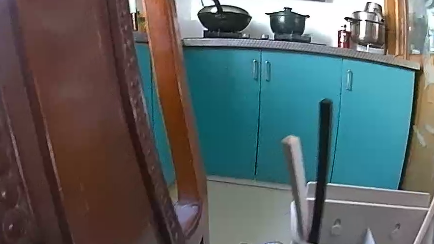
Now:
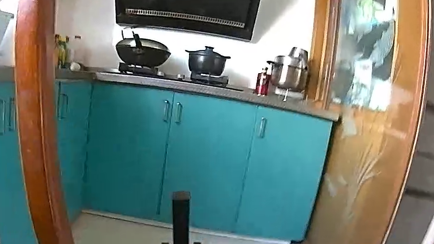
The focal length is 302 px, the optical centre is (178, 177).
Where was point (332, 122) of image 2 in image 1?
[414, 72]
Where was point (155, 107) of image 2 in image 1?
[245, 67]
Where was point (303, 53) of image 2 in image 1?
[377, 7]
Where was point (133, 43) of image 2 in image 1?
[214, 9]
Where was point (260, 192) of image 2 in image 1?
[353, 146]
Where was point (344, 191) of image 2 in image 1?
[433, 140]
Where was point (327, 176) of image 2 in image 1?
[415, 128]
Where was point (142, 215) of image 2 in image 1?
[240, 175]
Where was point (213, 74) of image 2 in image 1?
[295, 33]
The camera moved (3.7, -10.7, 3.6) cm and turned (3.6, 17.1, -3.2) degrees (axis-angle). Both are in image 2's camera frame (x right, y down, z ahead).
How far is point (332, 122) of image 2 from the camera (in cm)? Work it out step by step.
Same point in image 1: (414, 72)
Lens distortion: too large to triangulate
Depth: about 141.1 cm
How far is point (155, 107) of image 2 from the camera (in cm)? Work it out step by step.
Same point in image 1: (245, 67)
Lens distortion: too large to triangulate
Depth: about 145.3 cm
